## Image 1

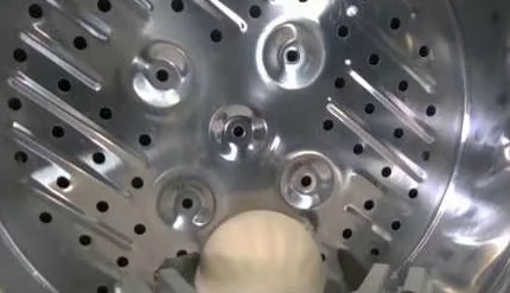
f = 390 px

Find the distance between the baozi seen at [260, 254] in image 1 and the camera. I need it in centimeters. 23.1
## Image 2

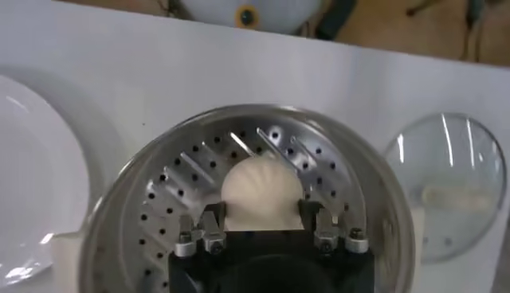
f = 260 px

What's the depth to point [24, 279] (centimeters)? 40.1
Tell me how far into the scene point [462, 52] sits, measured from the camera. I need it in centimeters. 130.4
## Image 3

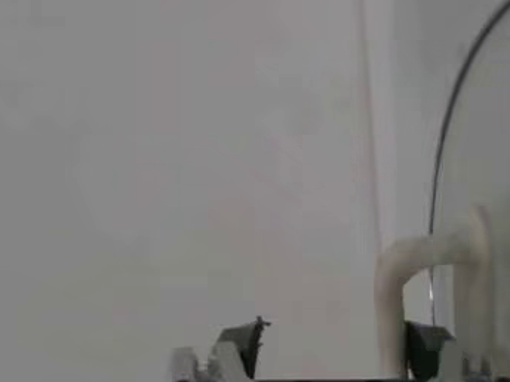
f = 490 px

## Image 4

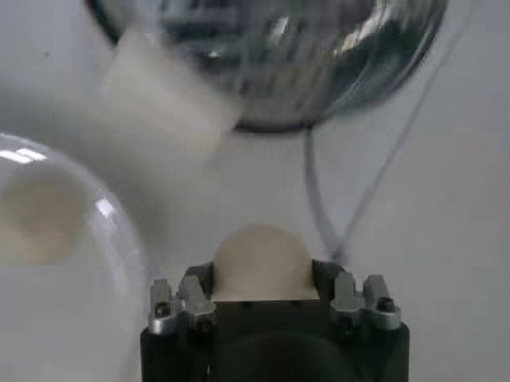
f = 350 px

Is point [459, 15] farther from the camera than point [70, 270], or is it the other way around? point [459, 15]
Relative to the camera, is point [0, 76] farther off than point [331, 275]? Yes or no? yes
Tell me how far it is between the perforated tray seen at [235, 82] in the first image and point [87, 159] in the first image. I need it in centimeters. 10.0
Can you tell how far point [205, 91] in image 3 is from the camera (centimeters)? 56.3
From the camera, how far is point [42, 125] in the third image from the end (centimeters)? 36.4
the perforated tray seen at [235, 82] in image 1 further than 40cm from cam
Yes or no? no
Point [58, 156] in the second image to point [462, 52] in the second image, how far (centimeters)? 167.5
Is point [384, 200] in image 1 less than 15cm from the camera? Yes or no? no
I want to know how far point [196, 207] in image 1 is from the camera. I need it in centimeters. 24.5
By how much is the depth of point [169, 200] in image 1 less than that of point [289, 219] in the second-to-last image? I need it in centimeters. 31.9
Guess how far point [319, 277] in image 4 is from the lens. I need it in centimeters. 21.8
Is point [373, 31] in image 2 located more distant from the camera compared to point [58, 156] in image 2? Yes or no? yes
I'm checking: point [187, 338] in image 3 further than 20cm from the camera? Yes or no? yes
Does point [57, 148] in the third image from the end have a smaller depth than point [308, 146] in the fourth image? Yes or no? yes
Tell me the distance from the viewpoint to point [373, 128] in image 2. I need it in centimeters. 46.6
